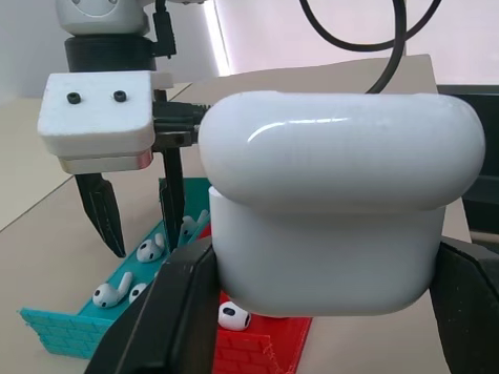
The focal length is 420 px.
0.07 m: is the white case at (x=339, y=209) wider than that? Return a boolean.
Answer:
False
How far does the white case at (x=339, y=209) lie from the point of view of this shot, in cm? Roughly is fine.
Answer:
7 cm, roughly.
